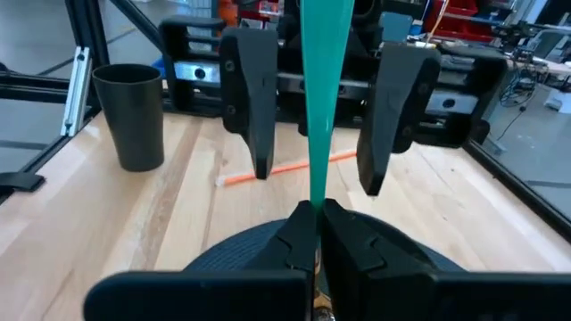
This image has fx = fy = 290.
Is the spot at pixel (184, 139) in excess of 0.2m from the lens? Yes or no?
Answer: yes
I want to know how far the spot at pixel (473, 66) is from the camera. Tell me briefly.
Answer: Estimated at 0.151m.
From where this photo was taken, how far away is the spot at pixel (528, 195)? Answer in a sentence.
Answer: I'd estimate 0.464m.
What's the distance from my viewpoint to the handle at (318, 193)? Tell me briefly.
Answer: Around 0.098m.
